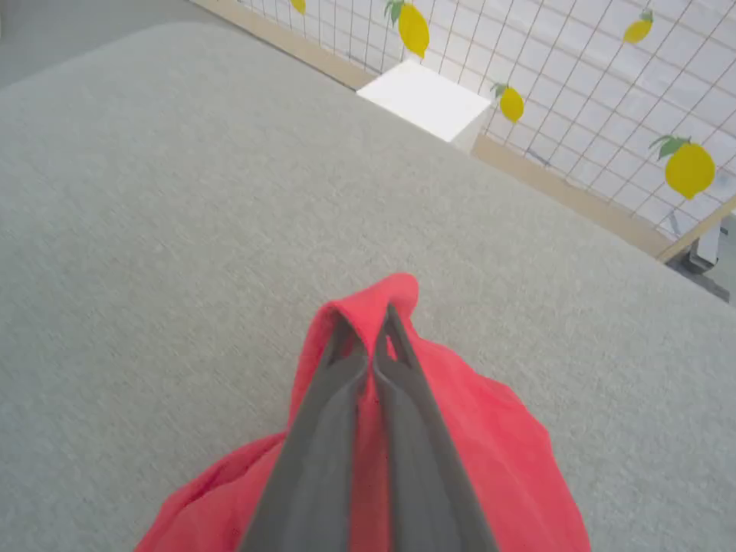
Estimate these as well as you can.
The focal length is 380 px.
which is deeper the surface at 711,516 or the white box located at 424,100 -> It's the white box located at 424,100.
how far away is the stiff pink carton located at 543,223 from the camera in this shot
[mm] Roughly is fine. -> I don't see the stiff pink carton anywhere in the frame.
